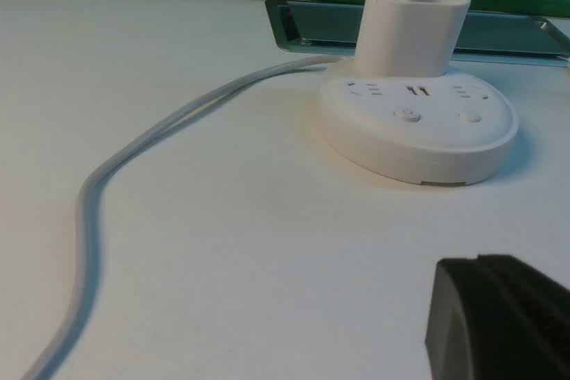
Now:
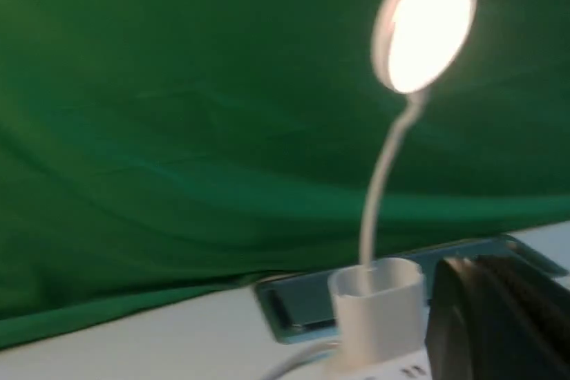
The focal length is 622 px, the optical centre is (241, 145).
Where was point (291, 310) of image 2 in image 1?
[301, 27]
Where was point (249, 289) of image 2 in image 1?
[261, 1]
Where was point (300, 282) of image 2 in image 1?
[315, 7]
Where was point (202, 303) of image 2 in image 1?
[209, 3]
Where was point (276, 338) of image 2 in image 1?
[280, 45]
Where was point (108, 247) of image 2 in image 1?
out of view
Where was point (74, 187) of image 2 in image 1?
out of view
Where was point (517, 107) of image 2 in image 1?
out of view
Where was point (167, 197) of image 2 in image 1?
out of view
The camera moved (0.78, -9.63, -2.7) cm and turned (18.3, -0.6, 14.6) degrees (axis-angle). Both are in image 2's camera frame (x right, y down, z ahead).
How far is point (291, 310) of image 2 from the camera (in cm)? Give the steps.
In image 1: (301, 27)
Lens distortion: small
Without the rotation = (301, 27) rotated by (-18.3, 0.6, -14.6) degrees = (301, 213)
Shift in y = 213 − 310 = -97 px
Pixels from centre = 213 − 145 = 68 px
Depth = (focal length × move down − pixels from centre × move ahead) ÷ shift = (622 × (-9.63) − 68 × (-2.7)) ÷ (-97) = (-5989.86 − (-183.6)) ÷ (-97) = -5806.26 ÷ (-97) = 59.9 cm
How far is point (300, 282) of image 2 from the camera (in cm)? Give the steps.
In image 1: (315, 7)
Lens distortion: small
Without the rotation = (315, 7) rotated by (-18.3, 0.6, -14.6) degrees = (308, 191)
Shift in y = 191 − 282 = -91 px
Pixels from centre = 191 − 145 = 46 px
Depth = (focal length × move down − pixels from centre × move ahead) ÷ shift = (622 × (-9.63) − 46 × (-2.7)) ÷ (-91) = (-5989.86 − (-124.2)) ÷ (-91) = -5865.66 ÷ (-91) = 64.5 cm
